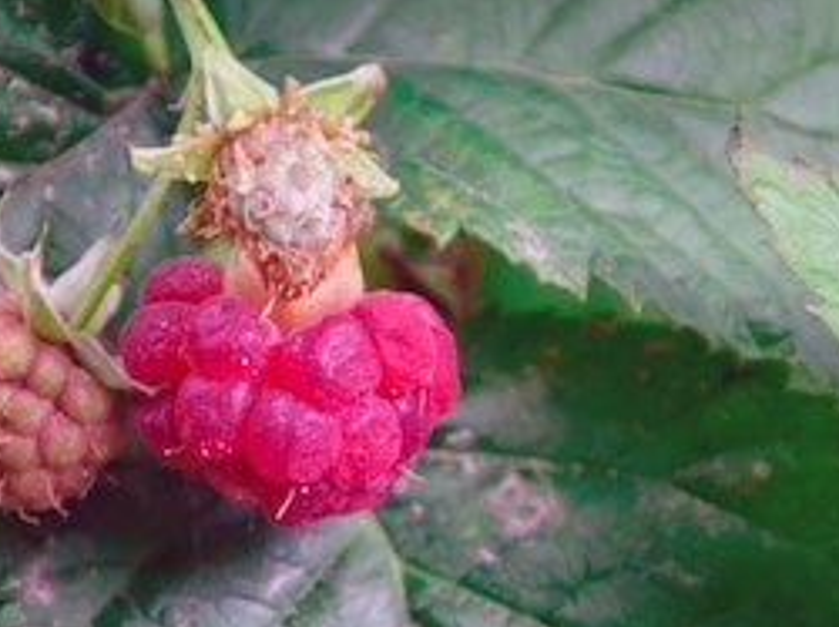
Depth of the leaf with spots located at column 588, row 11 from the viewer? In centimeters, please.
20 cm
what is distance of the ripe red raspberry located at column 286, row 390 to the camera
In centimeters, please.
17 cm
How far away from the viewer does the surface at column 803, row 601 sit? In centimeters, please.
19 cm
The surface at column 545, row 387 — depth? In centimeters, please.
20 cm
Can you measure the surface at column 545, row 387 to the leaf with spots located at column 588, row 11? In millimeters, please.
26 mm
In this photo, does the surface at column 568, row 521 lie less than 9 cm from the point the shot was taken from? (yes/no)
No
